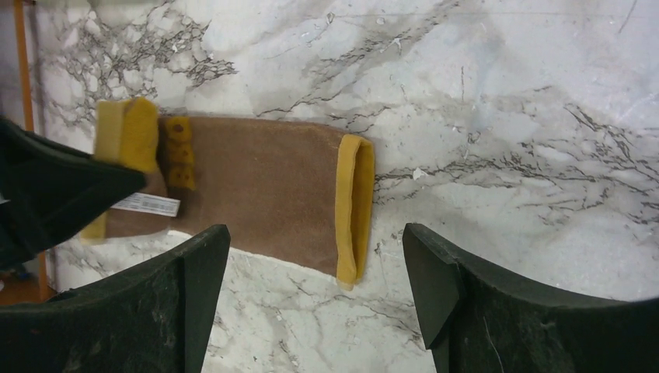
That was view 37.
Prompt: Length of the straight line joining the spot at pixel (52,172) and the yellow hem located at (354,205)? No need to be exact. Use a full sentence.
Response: The vector from the spot at pixel (52,172) to the yellow hem located at (354,205) has a length of 199 mm.

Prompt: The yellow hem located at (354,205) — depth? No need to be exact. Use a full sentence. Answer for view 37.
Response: Looking through the camera, the yellow hem located at (354,205) is about 254 mm away.

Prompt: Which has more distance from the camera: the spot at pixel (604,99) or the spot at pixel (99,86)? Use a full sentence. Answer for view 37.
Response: Out of the spot at pixel (99,86) and the spot at pixel (604,99), the one further from the camera is the spot at pixel (99,86).

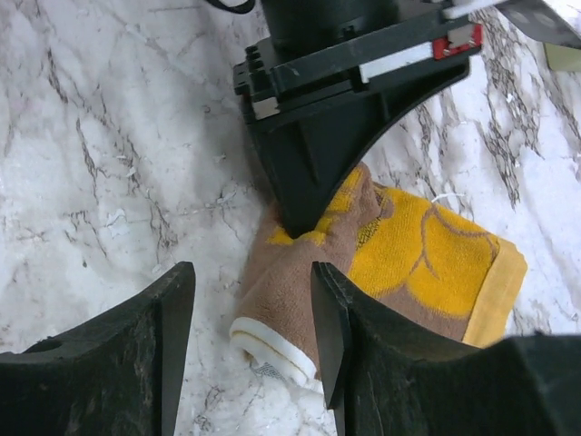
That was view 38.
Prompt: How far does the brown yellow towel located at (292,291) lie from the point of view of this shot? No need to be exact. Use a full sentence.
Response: The camera sees the brown yellow towel located at (292,291) at a depth of 189 mm.

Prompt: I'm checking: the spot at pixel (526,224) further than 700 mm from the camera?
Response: No

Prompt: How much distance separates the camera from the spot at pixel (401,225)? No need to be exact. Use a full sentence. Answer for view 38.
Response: The camera is separated from the spot at pixel (401,225) by 246 mm.

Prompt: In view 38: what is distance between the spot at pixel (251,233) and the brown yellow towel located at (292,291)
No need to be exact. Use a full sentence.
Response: The distance of the spot at pixel (251,233) from the brown yellow towel located at (292,291) is about 58 mm.

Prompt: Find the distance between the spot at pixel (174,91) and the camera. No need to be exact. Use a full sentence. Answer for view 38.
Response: The spot at pixel (174,91) is at a depth of 228 mm.

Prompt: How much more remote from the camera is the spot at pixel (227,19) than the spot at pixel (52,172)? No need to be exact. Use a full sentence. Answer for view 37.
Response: Subtracting the depth of the spot at pixel (52,172) from that of the spot at pixel (227,19) gives 91 mm.

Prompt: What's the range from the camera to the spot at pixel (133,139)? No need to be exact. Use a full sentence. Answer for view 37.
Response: The distance from the camera to the spot at pixel (133,139) is 263 mm.

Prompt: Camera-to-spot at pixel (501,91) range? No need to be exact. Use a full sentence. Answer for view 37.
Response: The spot at pixel (501,91) lies at roughly 201 mm from the camera.

